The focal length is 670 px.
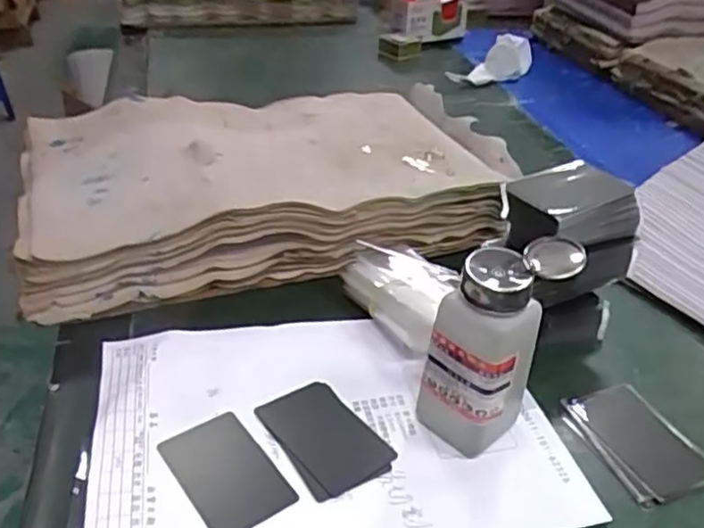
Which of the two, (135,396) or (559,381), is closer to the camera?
(135,396)

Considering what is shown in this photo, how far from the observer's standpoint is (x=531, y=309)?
1.291ft

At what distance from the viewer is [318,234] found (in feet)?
1.82

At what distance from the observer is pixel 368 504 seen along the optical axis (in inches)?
15.63

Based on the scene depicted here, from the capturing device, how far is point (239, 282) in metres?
0.55

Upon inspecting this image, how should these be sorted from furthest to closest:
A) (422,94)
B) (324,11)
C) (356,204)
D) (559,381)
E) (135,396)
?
(324,11), (422,94), (356,204), (559,381), (135,396)

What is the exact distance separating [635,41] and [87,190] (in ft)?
3.27

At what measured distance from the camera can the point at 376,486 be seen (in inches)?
15.96

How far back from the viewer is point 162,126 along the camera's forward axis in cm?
62.8

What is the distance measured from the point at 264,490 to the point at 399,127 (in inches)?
16.78

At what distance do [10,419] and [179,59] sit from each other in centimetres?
85.1

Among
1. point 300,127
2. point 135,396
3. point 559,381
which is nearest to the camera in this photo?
point 135,396

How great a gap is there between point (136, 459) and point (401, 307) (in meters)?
0.21

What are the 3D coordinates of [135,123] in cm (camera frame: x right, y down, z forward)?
(-20.4, -13.2, 63.2)

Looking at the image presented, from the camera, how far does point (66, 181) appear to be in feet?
1.87

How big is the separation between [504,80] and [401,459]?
87.5 centimetres

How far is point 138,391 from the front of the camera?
17.76 inches

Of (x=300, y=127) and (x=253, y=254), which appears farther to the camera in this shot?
(x=300, y=127)

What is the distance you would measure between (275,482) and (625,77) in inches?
37.47

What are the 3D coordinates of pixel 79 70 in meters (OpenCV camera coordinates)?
(-0.891, -0.635, 2.199)

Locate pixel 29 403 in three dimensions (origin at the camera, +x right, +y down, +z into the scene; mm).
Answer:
(-707, 307, 1476)

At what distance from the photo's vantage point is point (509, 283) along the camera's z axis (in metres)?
0.37
